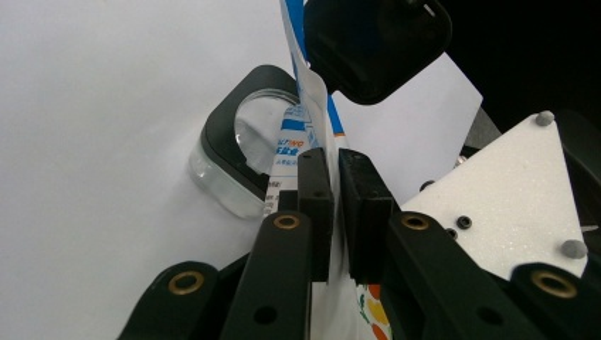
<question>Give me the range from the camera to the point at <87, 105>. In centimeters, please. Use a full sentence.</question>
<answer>The estimated depth of the point at <87, 105> from the camera is 21.3 centimeters.</answer>
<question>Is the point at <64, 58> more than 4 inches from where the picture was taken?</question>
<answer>Yes.</answer>
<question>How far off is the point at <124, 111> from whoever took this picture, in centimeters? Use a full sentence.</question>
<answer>The point at <124, 111> has a depth from the camera of 22.3 centimeters.</answer>
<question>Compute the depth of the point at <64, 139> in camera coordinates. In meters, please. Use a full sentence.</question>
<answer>The estimated depth of the point at <64, 139> from the camera is 0.202 meters.</answer>
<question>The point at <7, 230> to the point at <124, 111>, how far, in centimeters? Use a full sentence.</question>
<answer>The distance separating the point at <7, 230> and the point at <124, 111> is roughly 9.9 centimeters.</answer>
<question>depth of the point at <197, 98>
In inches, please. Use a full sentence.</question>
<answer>In this image, the depth of the point at <197, 98> is roughly 9.9 inches.</answer>
